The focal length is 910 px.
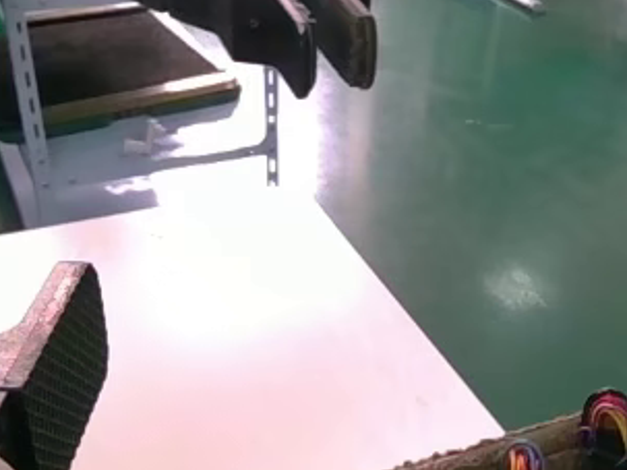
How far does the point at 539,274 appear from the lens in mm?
2167

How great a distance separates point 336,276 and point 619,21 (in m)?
3.013

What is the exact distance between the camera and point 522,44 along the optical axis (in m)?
3.378

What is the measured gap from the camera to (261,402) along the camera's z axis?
854 millimetres

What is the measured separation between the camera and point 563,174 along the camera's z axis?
2.570 m

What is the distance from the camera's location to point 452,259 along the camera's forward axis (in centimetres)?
220.9

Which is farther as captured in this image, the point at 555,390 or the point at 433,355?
the point at 555,390

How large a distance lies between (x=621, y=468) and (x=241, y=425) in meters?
0.454

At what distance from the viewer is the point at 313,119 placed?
9.357 feet

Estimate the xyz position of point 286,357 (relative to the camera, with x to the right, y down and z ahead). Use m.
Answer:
(-0.026, 0.122, 0.909)

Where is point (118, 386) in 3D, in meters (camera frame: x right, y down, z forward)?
(-0.186, 0.145, 0.876)

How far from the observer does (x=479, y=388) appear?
6.005 feet

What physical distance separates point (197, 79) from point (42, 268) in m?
0.974

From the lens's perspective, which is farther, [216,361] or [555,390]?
[555,390]

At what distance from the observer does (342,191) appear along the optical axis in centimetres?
249.3

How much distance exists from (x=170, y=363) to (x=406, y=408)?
23.8cm

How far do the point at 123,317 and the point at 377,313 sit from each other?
0.269 m

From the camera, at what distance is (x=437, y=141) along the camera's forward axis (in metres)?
2.718

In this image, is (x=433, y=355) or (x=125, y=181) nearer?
(x=433, y=355)

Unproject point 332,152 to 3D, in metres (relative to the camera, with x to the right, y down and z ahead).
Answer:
(0.058, -0.245, 2.677)

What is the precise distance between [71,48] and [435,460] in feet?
6.029
